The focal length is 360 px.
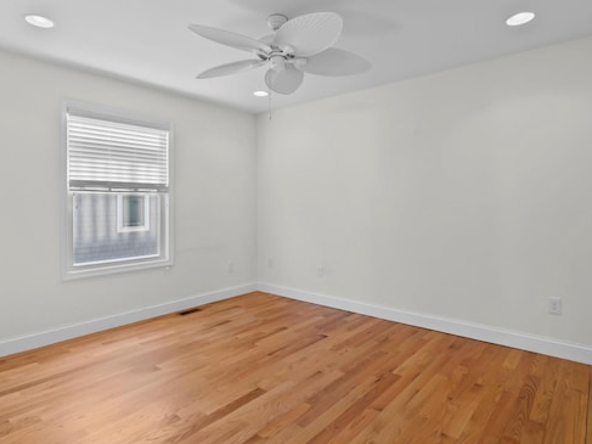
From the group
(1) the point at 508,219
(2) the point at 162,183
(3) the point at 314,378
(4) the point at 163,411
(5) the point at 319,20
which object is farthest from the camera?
(2) the point at 162,183

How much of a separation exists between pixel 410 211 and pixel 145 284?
2.90 m

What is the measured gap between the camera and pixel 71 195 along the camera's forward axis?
3.31 meters

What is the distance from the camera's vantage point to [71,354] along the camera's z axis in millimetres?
2949

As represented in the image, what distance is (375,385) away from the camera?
2.46 m

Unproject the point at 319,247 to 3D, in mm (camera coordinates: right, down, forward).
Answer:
(285, 310, 4407)

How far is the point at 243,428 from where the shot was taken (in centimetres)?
198

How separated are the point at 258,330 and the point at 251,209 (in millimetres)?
1972

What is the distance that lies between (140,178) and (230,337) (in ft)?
6.33

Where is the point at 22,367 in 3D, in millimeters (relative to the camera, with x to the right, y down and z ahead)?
(-2053, 1092, 2705)

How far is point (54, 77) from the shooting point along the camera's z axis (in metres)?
3.13

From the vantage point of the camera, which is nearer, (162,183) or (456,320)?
(456,320)

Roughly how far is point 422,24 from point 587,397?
270 centimetres

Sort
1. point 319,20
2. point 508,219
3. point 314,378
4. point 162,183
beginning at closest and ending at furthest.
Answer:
point 319,20 → point 314,378 → point 508,219 → point 162,183

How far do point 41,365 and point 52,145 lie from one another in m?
1.84

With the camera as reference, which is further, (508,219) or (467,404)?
(508,219)

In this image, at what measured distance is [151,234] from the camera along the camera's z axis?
3.98 m

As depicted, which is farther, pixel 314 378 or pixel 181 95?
pixel 181 95

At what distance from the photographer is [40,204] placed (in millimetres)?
3104

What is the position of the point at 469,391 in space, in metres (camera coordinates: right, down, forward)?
(1.14, 1.11, 2.37)

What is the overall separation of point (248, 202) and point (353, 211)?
5.24ft

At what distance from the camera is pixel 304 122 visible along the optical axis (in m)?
4.47

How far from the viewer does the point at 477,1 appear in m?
2.21
